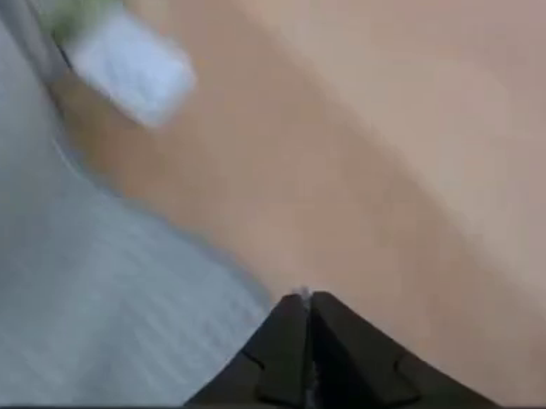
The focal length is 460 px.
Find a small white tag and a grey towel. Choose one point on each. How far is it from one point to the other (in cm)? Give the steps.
Small white tag: pixel (127, 61), depth ≈ 22.1 cm
Grey towel: pixel (9, 292), depth ≈ 17.3 cm
Difference across the image ≈ 11.1 cm
Depth difference = 22.1 - 17.3 = 4.8 cm
Total distance = sqrt(difference across the image^2 + depth difference^2) = sqrt(11.1^2 + 4.8^2) = 12.1 cm
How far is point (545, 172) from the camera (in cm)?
14.0
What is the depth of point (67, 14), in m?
0.24
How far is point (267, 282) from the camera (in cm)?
14.9
